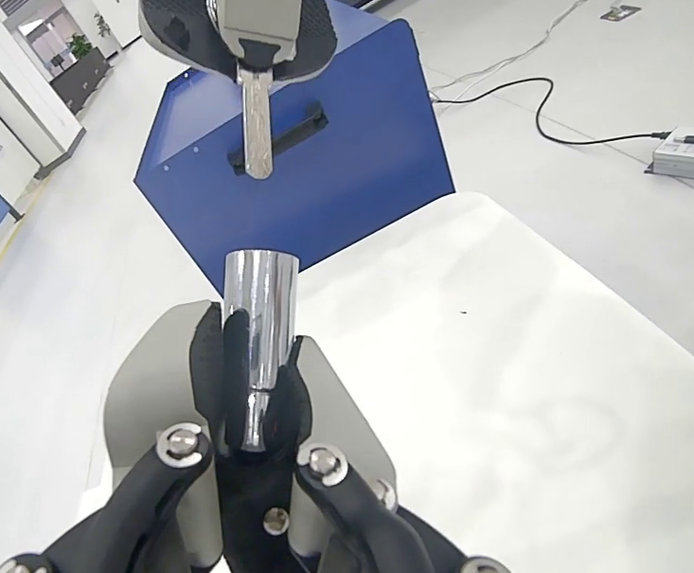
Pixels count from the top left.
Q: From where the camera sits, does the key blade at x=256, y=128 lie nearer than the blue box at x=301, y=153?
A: Yes.
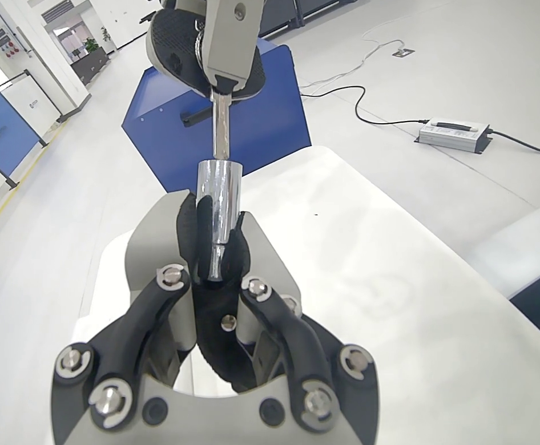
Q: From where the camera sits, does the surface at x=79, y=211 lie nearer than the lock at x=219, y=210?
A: No.
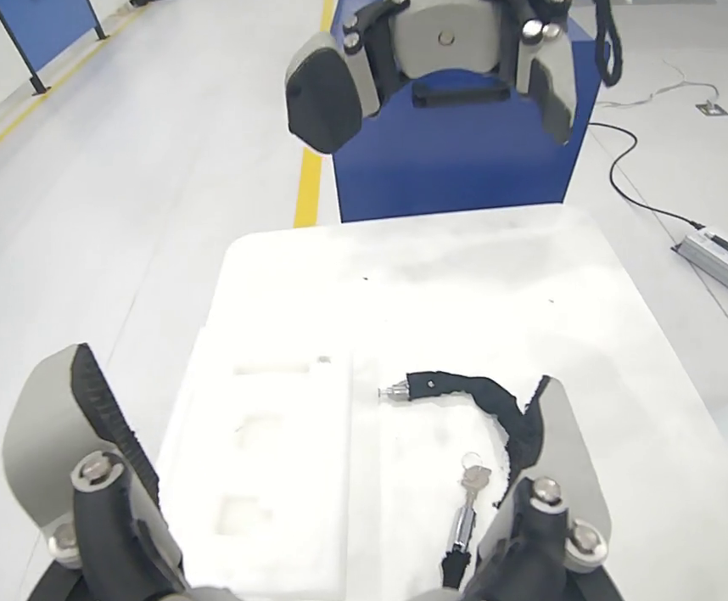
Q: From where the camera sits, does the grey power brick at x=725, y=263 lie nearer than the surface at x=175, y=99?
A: Yes.
